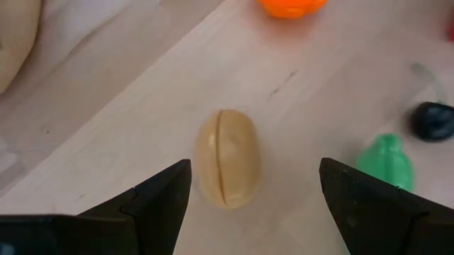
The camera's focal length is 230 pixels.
Camera view: the tan potato at (228, 156) left or right of the gripper?
Answer: Left
Along the approach direction, how far must the gripper still advance to reach the tan potato at (228, 156)?
Answer: Around 0.6 centimetres
Up or down from the gripper's aim in the wrist cam: how far to the tan potato at (228, 156)?
Answer: Up by 0.4 centimetres
